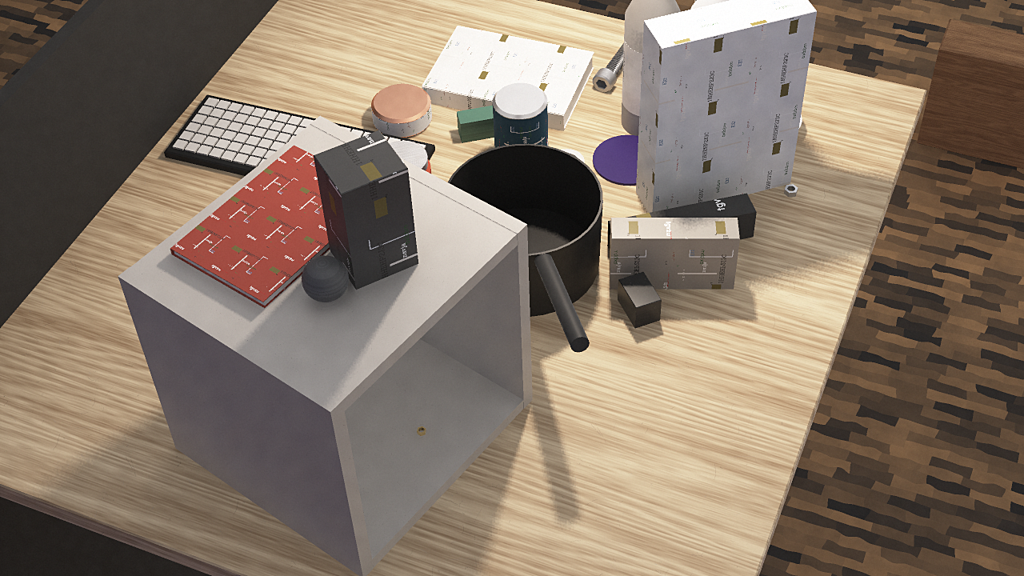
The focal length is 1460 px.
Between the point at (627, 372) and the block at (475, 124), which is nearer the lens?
the point at (627, 372)
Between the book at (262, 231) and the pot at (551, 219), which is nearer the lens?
the book
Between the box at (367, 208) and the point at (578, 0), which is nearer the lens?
the box at (367, 208)
